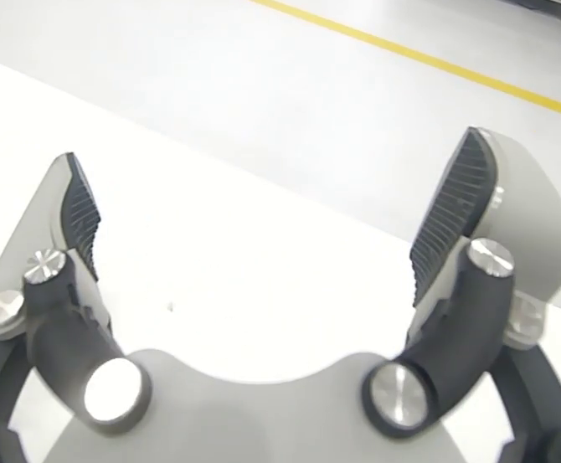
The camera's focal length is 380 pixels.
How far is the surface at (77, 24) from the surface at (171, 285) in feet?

5.9 ft.

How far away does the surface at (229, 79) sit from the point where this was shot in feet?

5.1 ft.

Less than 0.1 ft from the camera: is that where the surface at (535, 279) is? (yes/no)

No.

